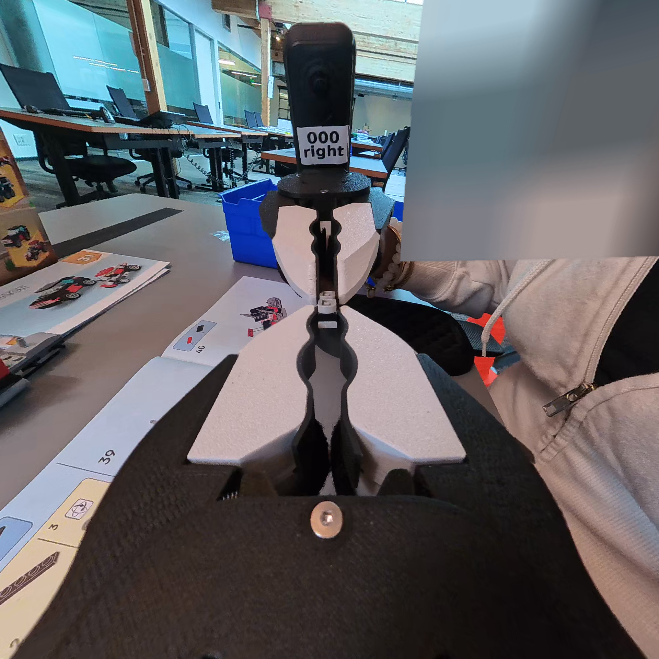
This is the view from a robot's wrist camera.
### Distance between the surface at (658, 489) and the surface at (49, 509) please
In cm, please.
Approximately 31.0 cm.

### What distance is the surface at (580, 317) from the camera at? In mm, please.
Its depth is about 184 mm.

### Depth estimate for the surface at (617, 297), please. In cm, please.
17.0 cm or so.

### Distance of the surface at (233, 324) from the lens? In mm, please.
It's roughly 313 mm from the lens.

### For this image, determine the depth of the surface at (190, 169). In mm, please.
Maybe 4455 mm.

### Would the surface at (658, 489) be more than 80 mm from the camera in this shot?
yes

